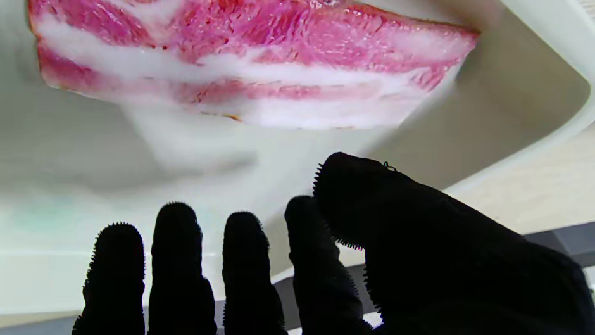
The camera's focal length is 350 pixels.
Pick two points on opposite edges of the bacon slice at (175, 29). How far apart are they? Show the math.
True span: about 15.1 cm
Edges: (29, 6), (446, 73)
Apparent span = sqrt((446 - 29)^2 + (73 - 6)^2) = 422 px
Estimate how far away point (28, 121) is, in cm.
13.9
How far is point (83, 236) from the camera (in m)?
0.236
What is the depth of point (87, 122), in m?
0.145
